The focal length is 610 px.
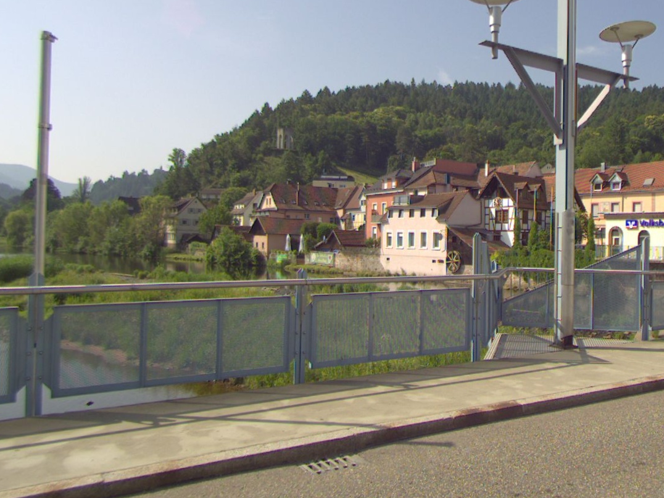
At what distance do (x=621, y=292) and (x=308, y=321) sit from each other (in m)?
5.10

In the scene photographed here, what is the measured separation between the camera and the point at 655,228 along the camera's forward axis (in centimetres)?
4807

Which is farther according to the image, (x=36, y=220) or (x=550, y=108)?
(x=550, y=108)

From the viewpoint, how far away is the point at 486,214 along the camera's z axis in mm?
72606

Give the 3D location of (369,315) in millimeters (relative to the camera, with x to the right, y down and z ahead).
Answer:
(436, 687, 6564)

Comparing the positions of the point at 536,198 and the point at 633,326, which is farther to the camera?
the point at 536,198

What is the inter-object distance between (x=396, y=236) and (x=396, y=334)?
7183cm

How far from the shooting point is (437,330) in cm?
694

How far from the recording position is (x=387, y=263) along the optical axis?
259ft

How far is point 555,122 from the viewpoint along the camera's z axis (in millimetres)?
7806

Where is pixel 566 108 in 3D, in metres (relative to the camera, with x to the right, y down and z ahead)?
(3.17, -1.81, 7.81)

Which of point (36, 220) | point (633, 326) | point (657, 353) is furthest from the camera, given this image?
point (633, 326)

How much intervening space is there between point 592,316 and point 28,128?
24.5 feet

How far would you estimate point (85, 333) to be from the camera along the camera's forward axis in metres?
5.36

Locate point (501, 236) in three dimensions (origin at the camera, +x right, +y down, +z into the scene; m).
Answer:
(20.36, -1.45, 70.57)

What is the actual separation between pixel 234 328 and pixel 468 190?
6886 centimetres

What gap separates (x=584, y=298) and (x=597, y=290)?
215 millimetres

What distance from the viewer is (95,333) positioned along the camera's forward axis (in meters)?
5.44

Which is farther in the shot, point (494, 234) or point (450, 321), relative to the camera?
point (494, 234)

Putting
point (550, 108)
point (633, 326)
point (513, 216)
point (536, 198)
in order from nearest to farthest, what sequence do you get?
point (550, 108) < point (633, 326) < point (513, 216) < point (536, 198)

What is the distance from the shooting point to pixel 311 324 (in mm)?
6271

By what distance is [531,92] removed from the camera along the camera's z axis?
7.70 meters

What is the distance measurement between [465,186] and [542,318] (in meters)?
64.5
